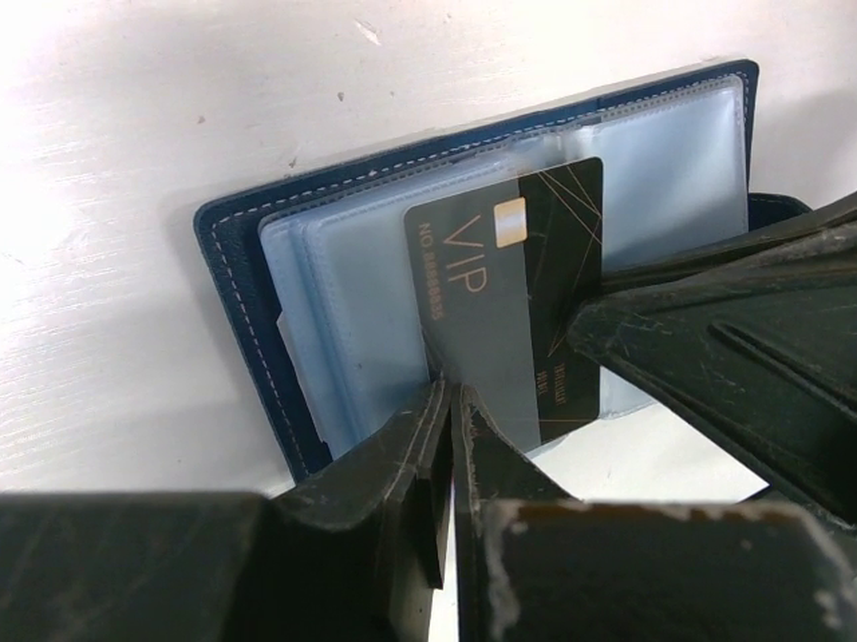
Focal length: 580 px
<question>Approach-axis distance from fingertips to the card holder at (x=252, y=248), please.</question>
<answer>0.7 centimeters</answer>
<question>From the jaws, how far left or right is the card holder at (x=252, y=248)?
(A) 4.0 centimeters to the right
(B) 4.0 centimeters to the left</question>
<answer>(B)</answer>
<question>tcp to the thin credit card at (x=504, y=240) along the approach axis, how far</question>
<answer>2.2 centimeters</answer>
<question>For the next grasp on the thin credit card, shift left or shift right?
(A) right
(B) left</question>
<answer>(A)</answer>
